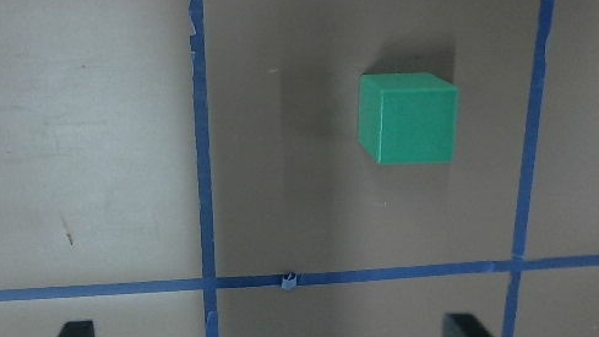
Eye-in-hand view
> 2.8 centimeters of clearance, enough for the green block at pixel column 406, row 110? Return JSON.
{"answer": false}
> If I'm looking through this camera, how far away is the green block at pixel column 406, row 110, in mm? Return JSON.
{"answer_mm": 363}
